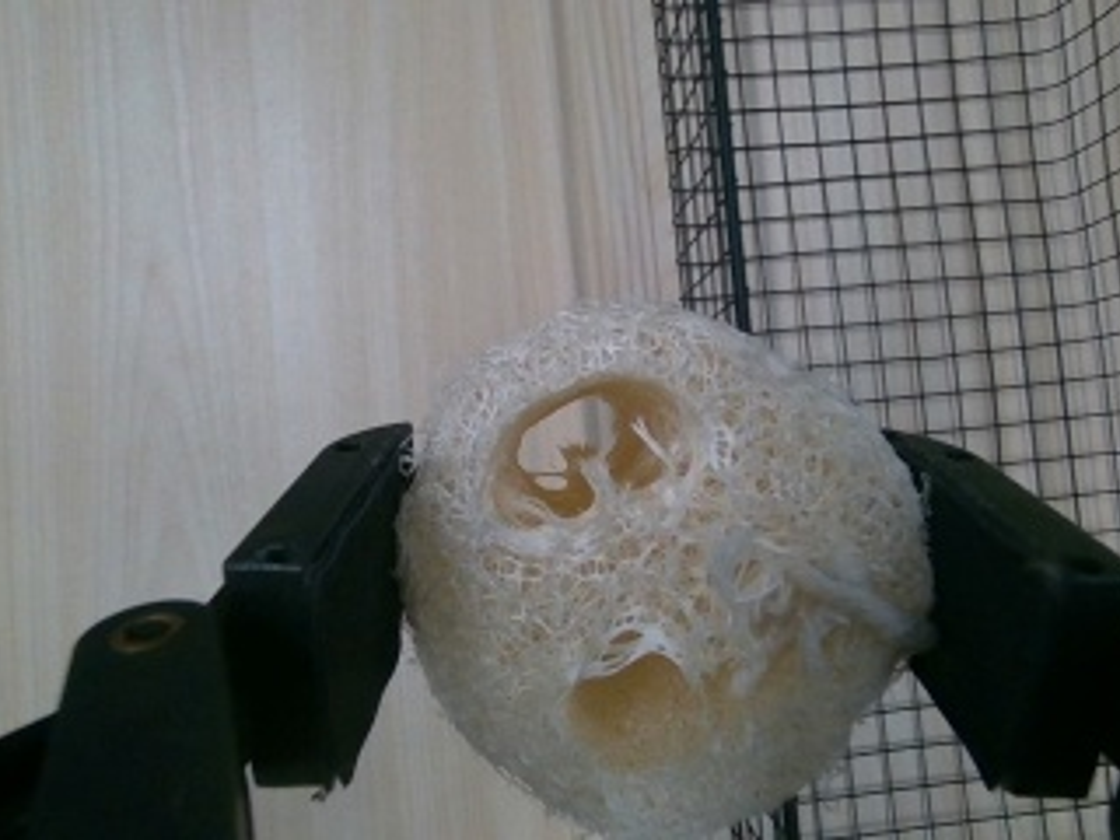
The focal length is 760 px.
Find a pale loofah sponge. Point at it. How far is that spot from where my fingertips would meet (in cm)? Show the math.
Where the fingertips would meet: pixel (626, 464), depth ~ 11.2 cm
Pale loofah sponge: pixel (666, 589), depth ~ 7.8 cm
Ahead = object depth - fingertip depth = 7.8 - 11.2 = -3.4 cm
Right of the fingertips ~ 0.1 cm
Down from the fingertips ~ 1.1 cm
Straight-line distance = sqrt(ahead**2 + right**2 + down**2) = sqrt((-3.4)**2 + 0.1**2 + 1.1**2) = 3.6 cm
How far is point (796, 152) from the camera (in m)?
0.264
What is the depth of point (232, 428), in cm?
25.0
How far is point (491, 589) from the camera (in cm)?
8.0
